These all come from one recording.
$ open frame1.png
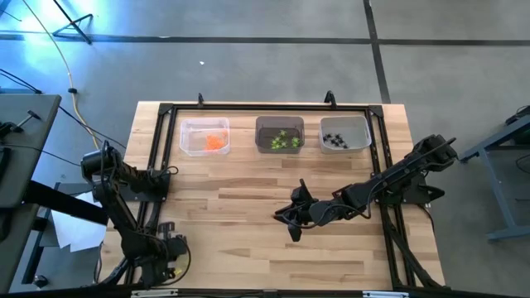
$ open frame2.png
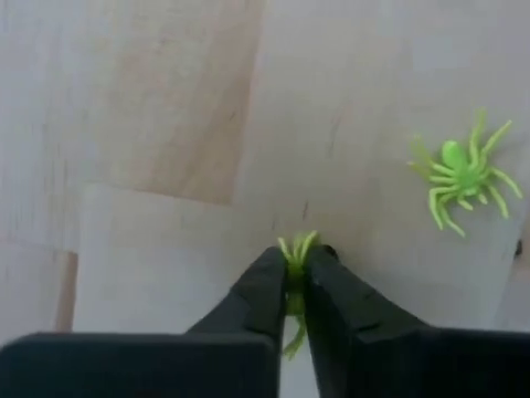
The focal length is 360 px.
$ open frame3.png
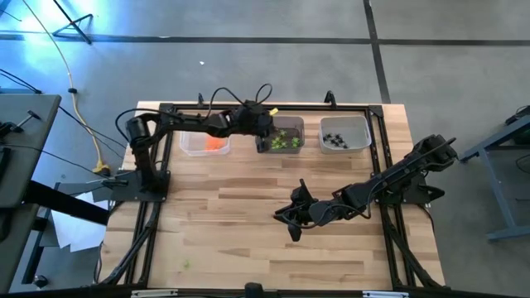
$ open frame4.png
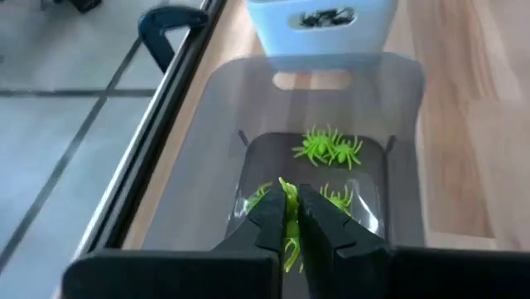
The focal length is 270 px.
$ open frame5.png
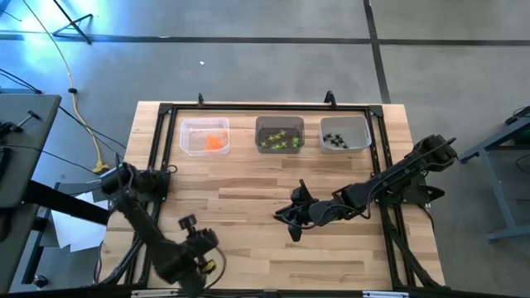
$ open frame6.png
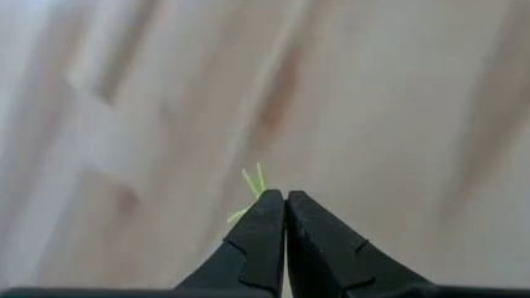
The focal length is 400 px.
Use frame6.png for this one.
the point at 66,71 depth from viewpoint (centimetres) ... 26.4
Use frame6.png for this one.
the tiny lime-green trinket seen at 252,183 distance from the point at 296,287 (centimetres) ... 13.3
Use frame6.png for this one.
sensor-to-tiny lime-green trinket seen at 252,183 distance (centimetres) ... 22.1
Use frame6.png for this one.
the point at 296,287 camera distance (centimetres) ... 8.9
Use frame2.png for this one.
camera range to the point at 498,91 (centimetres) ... 9.7
